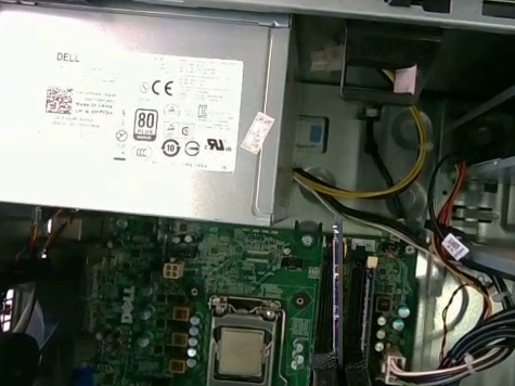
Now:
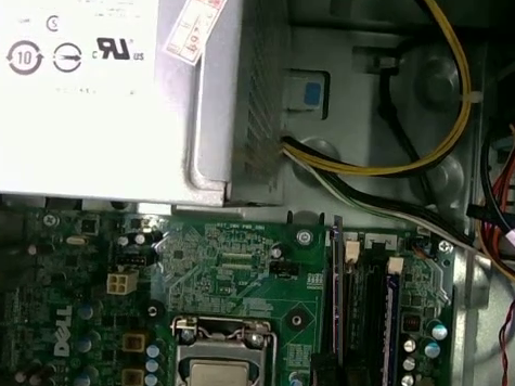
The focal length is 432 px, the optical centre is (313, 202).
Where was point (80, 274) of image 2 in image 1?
[142, 263]
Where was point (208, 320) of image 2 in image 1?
[235, 299]
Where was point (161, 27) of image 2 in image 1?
[240, 134]
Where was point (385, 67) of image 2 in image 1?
[370, 116]
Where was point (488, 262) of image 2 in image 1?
[440, 262]
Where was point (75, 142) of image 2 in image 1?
[195, 191]
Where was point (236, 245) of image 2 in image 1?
[257, 245]
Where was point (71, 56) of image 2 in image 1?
[194, 148]
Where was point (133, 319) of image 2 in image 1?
[180, 297]
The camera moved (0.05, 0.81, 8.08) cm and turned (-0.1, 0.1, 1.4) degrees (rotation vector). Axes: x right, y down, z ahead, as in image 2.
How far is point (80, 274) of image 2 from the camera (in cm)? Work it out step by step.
In image 1: (142, 263)
Lens distortion: small
Corrected for the turn = (142, 263) rotated by (0.1, -0.1, -1.4) degrees = (143, 266)
Shift in x = 143 - 80 = 63 px
Pixels from centre = 143 - 313 = -170 px
Depth = (focal length * move right - pixels from centre * move ahead) / shift = (432 * 0.05 - (-170) * 8.08) / 63 = (21.6 - (-1373.6)) / 63 = 1395.2 / 63 = 22.1 cm
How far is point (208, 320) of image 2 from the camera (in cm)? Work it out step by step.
In image 1: (235, 299)
Lens distortion: small
Corrected for the turn = (235, 299) rotated by (0.1, -0.1, -1.4) degrees = (237, 300)
Shift in x = 237 - 208 = 29 px
Pixels from centre = 237 - 313 = -76 px
Depth = (focal length * move right - pixels from centre * move ahead) / shift = (432 * 0.05 - (-76) * 8.08) / 29 = (21.6 - (-614.08)) / 29 = 635.68 / 29 = 21.9 cm
